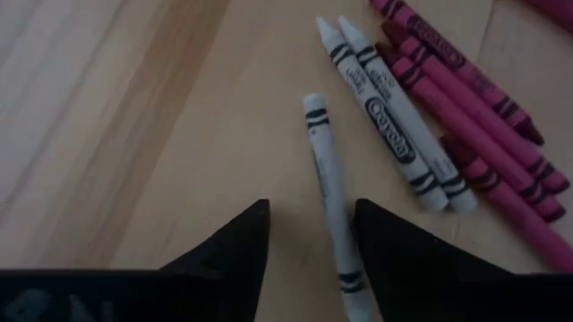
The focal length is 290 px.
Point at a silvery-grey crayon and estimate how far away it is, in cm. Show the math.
Pixel: (414, 169)
Edges: (317, 20), (441, 209)
Size in the image = √((441 - 317)² + (209 - 20)²) = 226 px
Actual size ≈ 8.6 cm
Depth = focal length × actual size / size in the image = 290 × 8.6 / 226 = 11.0 cm
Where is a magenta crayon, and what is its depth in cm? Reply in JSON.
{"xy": [508, 106], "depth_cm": 10.1}
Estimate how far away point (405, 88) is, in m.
0.11
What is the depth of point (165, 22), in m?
0.12
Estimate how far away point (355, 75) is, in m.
0.11
